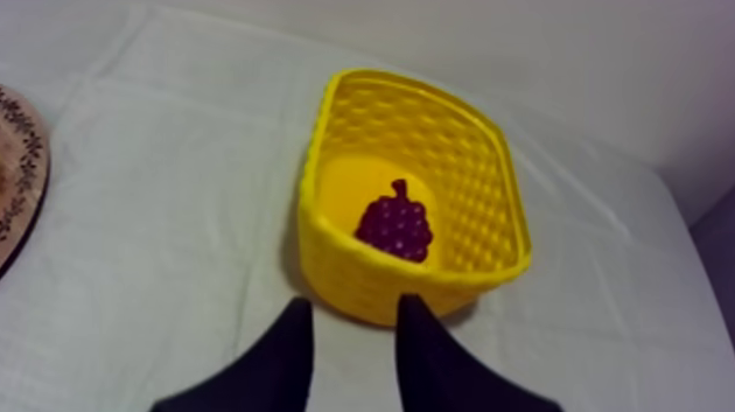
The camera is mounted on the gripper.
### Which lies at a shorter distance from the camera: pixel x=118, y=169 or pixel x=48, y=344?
Pixel x=48, y=344

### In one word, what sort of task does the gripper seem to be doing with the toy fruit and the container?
Pick-and-place

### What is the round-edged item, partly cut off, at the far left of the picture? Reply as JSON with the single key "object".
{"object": "brown plate or board with a dark patterned rim"}

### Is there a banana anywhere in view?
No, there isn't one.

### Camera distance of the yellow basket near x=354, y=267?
29.5 cm

